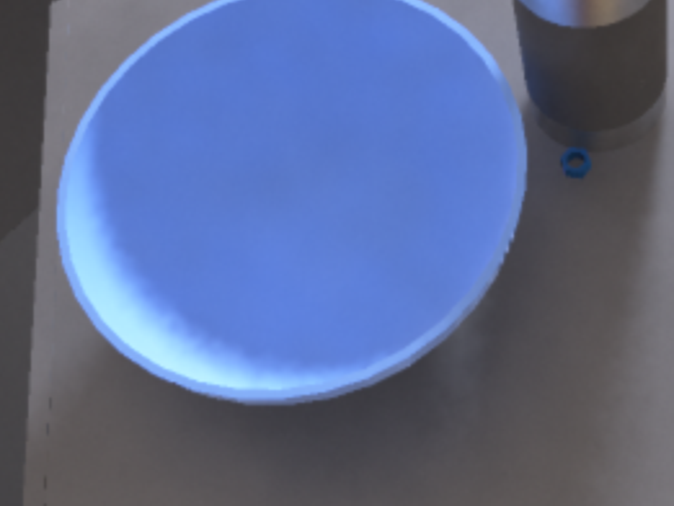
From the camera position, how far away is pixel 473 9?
0.551 metres

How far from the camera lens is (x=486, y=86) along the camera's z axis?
0.483m

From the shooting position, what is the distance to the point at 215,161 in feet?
1.740

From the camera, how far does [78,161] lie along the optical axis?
49.3cm

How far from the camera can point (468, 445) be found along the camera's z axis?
0.476m

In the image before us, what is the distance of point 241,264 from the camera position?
0.518m
